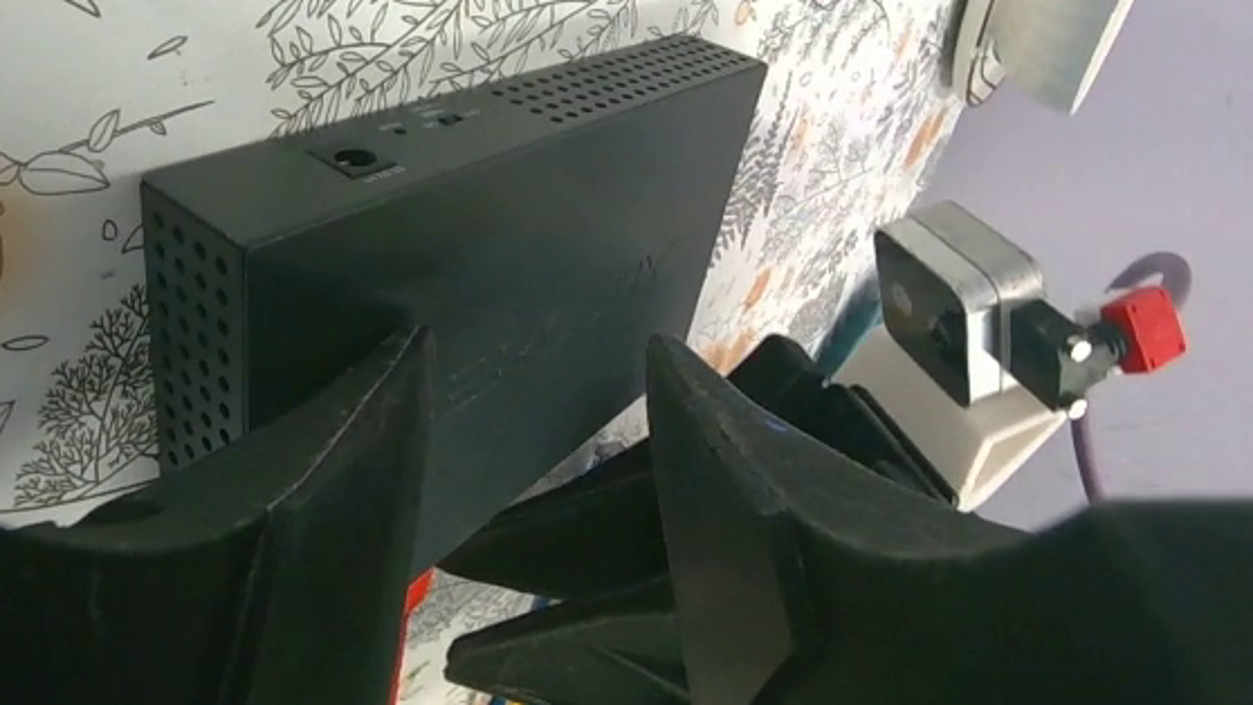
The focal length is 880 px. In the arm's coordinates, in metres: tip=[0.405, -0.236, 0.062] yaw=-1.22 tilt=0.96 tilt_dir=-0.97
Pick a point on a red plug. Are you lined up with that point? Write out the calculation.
Red plug: pixel (1148, 319)
Spot straight below the gripper: (455, 307)
Error right in the image ≈ 0.128 m
Error up in the image ≈ -0.039 m
Image right, in the arm's axes = (cos(yaw), sin(yaw)) = (cos(-1.22), sin(-1.22)) = (0.344, -0.939)
Image up, in the arm's axes = (-sin(yaw), cos(yaw)) = (0.939, 0.344)
Move = error right · image right + error up · image up = 0.128 · (0.344, -0.939) + (-0.039) · (0.939, 0.344) = (0.007, -0.134) m
Target = tip + move = (0.405, -0.236) + (0.007, -0.134) = (0.412, -0.370) m
Distance to move = √(0.007² + (-0.134)²) = 0.134 m
Lined up (within 0.02 m)? 0.134 ≥ 0.02, so no
